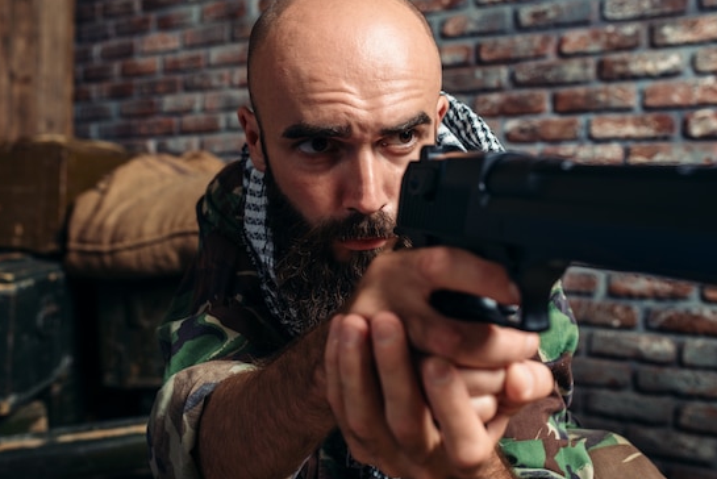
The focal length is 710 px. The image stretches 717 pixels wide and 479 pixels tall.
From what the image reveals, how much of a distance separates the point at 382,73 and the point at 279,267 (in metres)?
0.30

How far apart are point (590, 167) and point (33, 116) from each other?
2.67m

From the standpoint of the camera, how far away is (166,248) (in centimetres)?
172

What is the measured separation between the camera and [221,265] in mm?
1093

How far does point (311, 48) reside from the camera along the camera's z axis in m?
0.96

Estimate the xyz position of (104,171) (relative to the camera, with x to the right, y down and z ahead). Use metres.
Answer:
(-0.73, -0.19, 2.04)

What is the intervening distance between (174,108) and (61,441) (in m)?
1.49

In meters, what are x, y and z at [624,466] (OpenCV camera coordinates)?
(0.41, 0.35, 1.10)

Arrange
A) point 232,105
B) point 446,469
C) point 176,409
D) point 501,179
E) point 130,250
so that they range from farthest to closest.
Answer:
1. point 232,105
2. point 130,250
3. point 176,409
4. point 446,469
5. point 501,179

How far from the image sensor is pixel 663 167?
422mm

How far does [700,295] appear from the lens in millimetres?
1750

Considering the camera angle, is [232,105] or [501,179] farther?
[232,105]

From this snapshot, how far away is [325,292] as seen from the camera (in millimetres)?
964

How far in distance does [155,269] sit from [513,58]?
112 cm

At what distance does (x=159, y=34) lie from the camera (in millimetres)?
2587

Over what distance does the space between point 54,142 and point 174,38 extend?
31.6 inches

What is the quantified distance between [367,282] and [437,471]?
17 cm

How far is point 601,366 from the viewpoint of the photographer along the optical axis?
6.14 feet

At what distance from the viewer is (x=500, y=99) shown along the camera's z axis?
2011mm

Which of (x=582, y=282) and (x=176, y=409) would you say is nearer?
(x=176, y=409)

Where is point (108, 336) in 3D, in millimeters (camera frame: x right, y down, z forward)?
(-665, 257, 1893)

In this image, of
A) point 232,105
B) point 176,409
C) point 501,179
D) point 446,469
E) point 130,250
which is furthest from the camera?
point 232,105

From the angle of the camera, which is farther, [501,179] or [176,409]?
[176,409]
